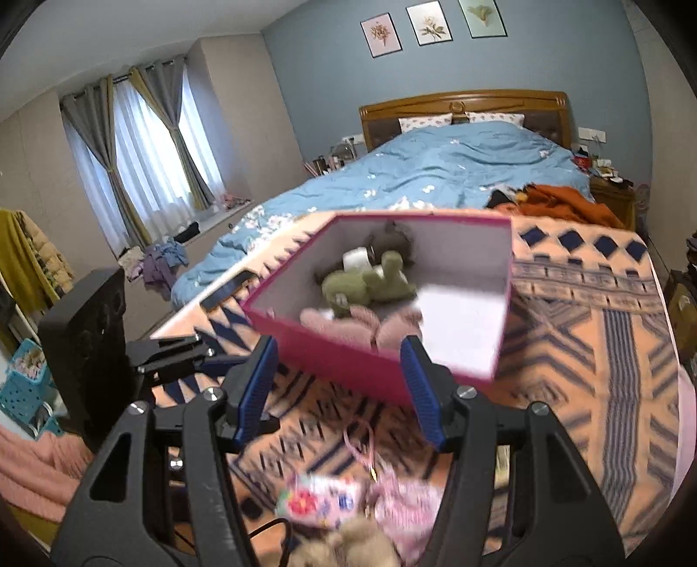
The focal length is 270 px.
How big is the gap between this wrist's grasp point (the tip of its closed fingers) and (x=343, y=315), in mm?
251

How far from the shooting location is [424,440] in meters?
0.22

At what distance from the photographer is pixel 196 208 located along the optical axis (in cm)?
240.3

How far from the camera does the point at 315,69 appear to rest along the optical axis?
2122mm

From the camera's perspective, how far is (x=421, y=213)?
1.218ft

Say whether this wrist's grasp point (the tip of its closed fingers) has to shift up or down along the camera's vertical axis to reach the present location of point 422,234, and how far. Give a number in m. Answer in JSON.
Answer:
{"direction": "up", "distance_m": 0.095}

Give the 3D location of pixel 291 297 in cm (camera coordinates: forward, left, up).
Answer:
(39.6, 6.9, -3.5)

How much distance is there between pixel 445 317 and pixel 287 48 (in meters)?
3.11

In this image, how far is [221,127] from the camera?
2161mm

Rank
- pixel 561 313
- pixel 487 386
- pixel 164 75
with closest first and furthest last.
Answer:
pixel 487 386 → pixel 561 313 → pixel 164 75

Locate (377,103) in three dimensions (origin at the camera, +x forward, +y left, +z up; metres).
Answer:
(2.003, -0.355, 1.498)

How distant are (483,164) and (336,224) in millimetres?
1198

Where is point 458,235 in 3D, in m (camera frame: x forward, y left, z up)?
(0.354, -0.173, 0.055)

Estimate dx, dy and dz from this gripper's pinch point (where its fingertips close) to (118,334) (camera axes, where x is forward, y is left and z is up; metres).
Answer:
(0.014, 0.161, -0.008)

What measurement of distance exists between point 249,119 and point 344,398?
2.79m

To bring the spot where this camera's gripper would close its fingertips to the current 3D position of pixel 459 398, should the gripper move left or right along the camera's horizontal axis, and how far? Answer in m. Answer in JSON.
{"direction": "right", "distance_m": 0.037}

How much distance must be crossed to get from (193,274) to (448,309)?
111.7 centimetres

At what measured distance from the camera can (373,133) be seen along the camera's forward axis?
215.8 centimetres

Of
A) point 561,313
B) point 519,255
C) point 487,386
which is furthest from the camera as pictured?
point 519,255

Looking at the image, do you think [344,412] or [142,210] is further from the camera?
[142,210]

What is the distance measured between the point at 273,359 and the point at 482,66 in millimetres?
2283

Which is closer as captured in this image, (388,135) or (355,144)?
(388,135)

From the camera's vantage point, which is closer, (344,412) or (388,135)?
(344,412)

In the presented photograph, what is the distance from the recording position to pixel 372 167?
1.66m

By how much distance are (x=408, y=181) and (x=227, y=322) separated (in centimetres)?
96.7

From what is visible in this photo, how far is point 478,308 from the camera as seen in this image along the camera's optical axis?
1.076 feet

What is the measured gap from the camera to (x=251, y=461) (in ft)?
0.78
